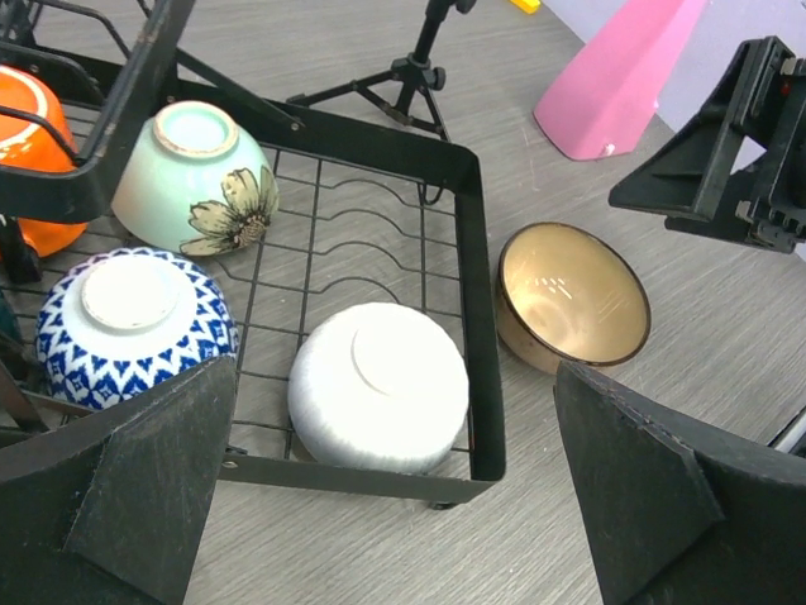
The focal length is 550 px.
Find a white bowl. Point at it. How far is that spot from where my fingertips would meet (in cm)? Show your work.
Where the fingertips would meet: at (391, 373), depth: about 14.9 cm
White bowl: at (378, 399), depth: about 30.3 cm
Forward = object depth - fingertip depth = 30.3 - 14.9 = 15.4 cm
Right of the fingertips: about -1.1 cm
Down from the fingertips: about 3.3 cm
Total distance = sqrt(forward^2 + right^2 + down^2) = sqrt(15.4^2 + (-1.1)^2 + 3.3^2) = 15.8 cm
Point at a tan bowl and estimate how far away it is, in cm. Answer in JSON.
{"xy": [572, 303], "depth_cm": 46.4}
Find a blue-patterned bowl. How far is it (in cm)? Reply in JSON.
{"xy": [133, 317], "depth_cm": 29.3}
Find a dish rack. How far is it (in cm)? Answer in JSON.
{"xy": [357, 170], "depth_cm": 49.2}
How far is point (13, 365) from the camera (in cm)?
27.0
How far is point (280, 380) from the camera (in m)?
0.371
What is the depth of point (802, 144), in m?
0.300
